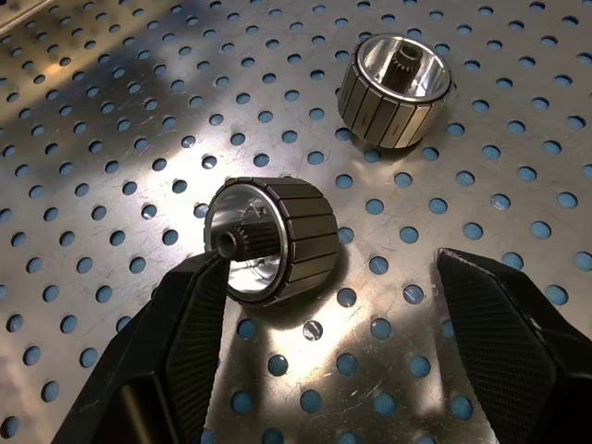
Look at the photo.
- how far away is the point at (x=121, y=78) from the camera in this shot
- It's roughly 16 centimetres from the lens.
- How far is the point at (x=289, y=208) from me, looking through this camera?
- Roughly 9 centimetres from the viewpoint.
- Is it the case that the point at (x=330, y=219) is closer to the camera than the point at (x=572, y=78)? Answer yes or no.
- yes
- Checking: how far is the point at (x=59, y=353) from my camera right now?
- Roughly 11 centimetres.
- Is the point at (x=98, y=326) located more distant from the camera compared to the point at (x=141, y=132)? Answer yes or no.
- no
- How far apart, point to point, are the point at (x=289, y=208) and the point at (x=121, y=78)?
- 12 centimetres or so.
